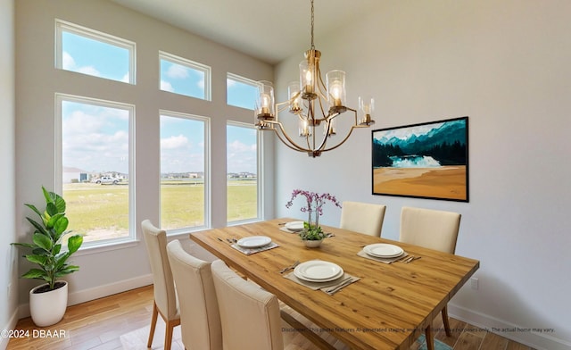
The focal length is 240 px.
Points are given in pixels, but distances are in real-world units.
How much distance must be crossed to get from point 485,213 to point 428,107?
1169mm

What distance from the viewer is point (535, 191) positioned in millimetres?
1924

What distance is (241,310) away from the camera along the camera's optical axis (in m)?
0.92

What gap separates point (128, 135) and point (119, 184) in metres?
0.64

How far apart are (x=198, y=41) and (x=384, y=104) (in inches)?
111

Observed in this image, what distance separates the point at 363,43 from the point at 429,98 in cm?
120

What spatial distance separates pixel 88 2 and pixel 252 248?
3.34 metres

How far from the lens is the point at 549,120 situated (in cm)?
187

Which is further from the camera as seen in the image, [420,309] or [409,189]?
[409,189]

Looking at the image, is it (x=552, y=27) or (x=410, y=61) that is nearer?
(x=552, y=27)

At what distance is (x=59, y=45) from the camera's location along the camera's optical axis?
2.59 metres

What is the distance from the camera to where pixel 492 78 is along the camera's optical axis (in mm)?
2125

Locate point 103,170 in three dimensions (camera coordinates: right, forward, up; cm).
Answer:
(-223, 288, 5)

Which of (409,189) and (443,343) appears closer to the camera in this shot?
(443,343)

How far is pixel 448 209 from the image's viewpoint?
2.38 m

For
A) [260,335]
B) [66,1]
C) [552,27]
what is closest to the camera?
[260,335]

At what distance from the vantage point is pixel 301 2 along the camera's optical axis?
279 cm

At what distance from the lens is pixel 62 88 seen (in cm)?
254

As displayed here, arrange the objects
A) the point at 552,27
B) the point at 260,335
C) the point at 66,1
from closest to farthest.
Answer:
1. the point at 260,335
2. the point at 552,27
3. the point at 66,1

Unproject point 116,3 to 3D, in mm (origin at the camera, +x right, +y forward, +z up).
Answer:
(-2034, 2834, 2066)

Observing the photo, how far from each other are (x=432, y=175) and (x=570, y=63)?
1.25m

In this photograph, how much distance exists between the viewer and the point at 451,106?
235cm

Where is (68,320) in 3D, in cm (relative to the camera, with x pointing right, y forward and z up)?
(-210, 228, -141)
